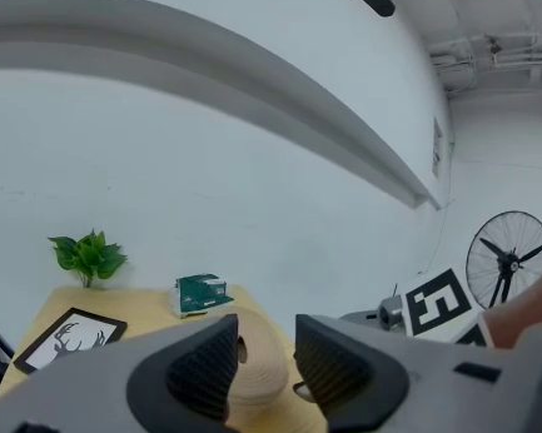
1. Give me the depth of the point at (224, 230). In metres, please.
0.631 metres
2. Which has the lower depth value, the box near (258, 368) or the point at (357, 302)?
the box near (258, 368)
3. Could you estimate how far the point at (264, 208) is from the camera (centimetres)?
70.5 centimetres
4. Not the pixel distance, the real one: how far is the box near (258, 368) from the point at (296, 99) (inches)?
32.9 inches
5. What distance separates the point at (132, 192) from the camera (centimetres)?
45.8 centimetres
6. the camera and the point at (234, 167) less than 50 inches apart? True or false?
true
